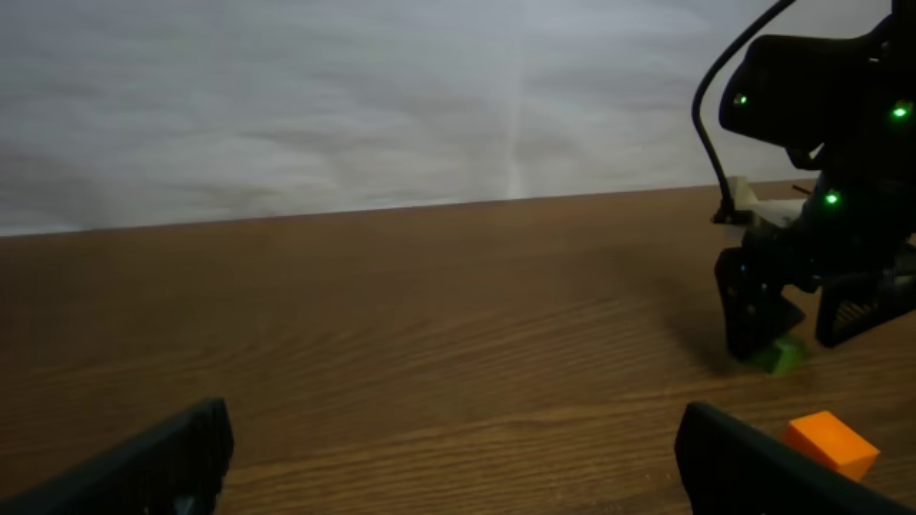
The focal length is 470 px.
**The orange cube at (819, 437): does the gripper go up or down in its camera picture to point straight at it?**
down

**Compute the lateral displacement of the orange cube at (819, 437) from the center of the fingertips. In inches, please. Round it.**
7 to the right

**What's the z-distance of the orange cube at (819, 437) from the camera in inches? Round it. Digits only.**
9

